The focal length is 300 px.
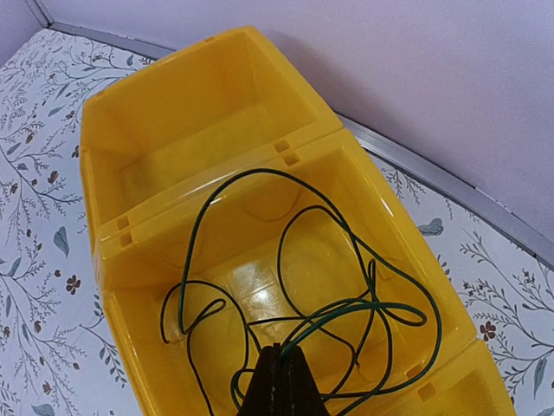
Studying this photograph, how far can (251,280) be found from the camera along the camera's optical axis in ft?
0.627

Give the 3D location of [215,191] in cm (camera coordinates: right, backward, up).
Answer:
(-2.9, -13.5, 0.7)

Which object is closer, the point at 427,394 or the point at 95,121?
the point at 427,394

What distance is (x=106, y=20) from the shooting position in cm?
36.0

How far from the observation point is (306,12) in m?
0.190

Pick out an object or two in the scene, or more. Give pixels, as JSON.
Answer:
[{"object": "dark cable", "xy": [346, 308]}]

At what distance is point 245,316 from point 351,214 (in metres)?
0.094

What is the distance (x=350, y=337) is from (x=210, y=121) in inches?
7.89

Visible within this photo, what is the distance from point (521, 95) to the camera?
0.134m

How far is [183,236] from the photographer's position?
140 mm

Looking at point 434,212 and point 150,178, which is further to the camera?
point 150,178

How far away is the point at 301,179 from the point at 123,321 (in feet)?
0.422

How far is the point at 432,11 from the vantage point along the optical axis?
0.438ft

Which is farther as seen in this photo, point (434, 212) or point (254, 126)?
point (254, 126)

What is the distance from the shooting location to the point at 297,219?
205 millimetres

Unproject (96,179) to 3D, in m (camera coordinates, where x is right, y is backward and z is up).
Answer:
(-0.136, -0.192, 0.020)

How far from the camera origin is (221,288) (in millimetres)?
190

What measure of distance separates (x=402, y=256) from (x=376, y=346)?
0.260 ft
